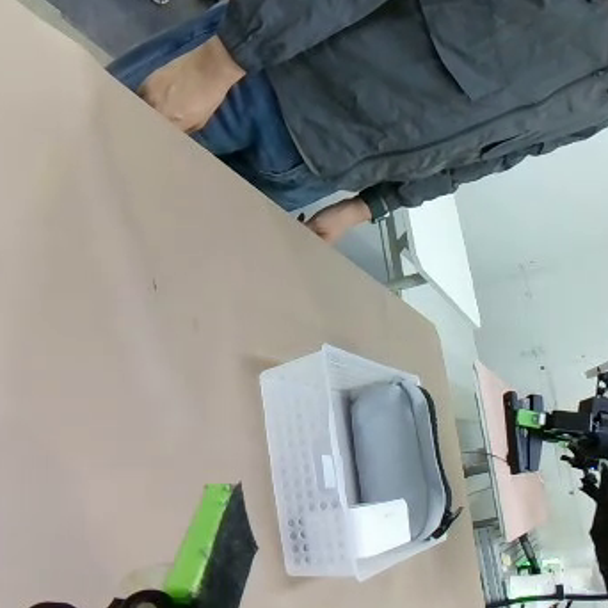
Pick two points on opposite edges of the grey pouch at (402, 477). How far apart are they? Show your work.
Actual size ≈ 18.4 cm
Edge pixels: (378, 385), (419, 539)
Size in the image = √((419 − 378)² + (539 − 385)²) = 159 px
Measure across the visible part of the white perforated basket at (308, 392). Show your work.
Actual size ≈ 21.4 cm
Edge pixels: (335, 350), (361, 577)
Size in the image = √((361 − 335)² + (577 − 350)²) = 228 px
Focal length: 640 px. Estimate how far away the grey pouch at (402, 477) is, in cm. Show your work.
Distance = focal length × actual size ÷ size in the image = 640 × 18.4 ÷ 159 = 74.1 cm
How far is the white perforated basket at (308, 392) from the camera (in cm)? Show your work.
Distance = focal length × actual size ÷ size in the image = 640 × 21.4 ÷ 228 = 60.1 cm
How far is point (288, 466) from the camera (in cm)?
57.0
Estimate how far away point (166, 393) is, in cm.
46.3
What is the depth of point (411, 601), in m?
0.799
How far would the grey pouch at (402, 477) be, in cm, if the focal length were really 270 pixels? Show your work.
Distance = focal length × actual size ÷ size in the image = 270 × 18.4 ÷ 159 = 31.2 cm
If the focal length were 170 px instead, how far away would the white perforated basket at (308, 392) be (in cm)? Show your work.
Distance = focal length × actual size ÷ size in the image = 170 × 21.4 ÷ 228 = 16.0 cm
